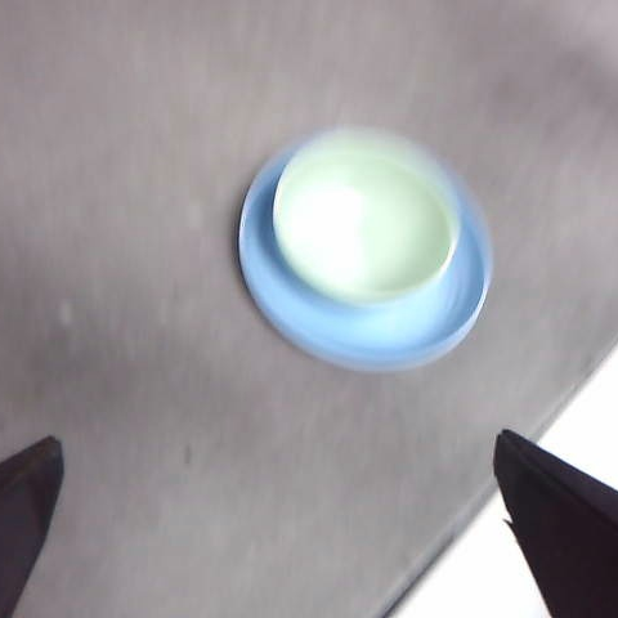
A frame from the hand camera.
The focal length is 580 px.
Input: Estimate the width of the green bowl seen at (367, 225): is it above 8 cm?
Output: yes
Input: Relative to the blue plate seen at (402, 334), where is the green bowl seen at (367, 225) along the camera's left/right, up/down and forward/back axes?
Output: left: 2.1 cm, then up: 9.3 cm, then forward: 4.6 cm
